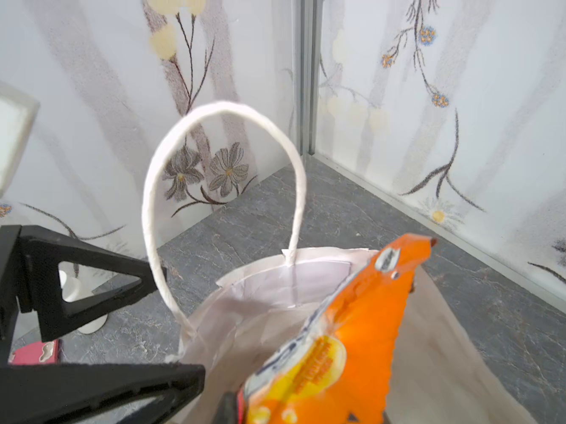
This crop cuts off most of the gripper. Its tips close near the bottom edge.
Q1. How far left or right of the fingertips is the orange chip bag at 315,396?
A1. 1.8 centimeters right

